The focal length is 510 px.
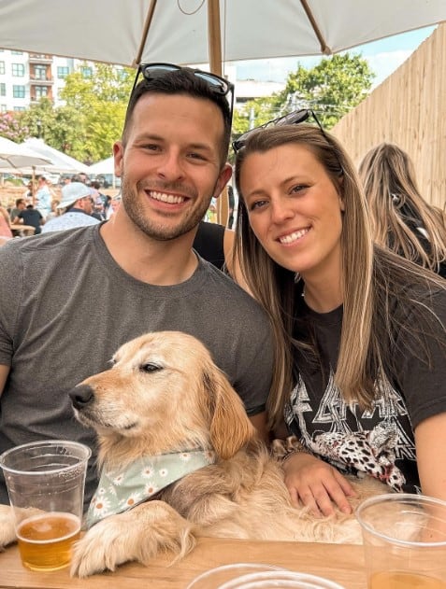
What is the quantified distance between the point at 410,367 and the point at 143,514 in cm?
84

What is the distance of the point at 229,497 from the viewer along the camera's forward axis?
1488mm

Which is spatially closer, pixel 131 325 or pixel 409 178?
pixel 131 325

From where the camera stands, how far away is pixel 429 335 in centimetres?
147

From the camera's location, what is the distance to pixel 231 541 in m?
1.14

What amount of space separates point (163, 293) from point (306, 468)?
28.7 inches

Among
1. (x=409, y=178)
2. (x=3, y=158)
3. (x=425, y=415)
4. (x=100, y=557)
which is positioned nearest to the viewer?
(x=100, y=557)

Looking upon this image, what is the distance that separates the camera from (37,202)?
45.9 ft

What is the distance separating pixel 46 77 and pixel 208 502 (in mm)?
72653

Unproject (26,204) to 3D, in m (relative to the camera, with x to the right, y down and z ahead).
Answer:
(-5.51, -2.52, 14.32)

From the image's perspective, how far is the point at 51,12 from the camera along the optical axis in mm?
2977

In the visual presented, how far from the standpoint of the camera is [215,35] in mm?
2939

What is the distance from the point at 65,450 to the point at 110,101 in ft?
100

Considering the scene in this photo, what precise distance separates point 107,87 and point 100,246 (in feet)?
97.0

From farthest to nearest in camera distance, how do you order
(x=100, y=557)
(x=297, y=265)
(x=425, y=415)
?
(x=297, y=265), (x=425, y=415), (x=100, y=557)

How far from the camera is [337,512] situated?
4.91ft

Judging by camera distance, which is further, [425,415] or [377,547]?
[425,415]

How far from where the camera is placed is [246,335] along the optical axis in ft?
5.72

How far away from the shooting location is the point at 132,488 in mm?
1417

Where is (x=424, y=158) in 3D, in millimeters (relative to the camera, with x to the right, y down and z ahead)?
(1893, -1279, 4785)

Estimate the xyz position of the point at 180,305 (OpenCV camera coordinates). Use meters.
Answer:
(-0.14, 0.04, 1.66)

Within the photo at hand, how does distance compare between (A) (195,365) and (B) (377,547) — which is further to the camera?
(A) (195,365)

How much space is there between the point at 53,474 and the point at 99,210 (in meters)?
11.2
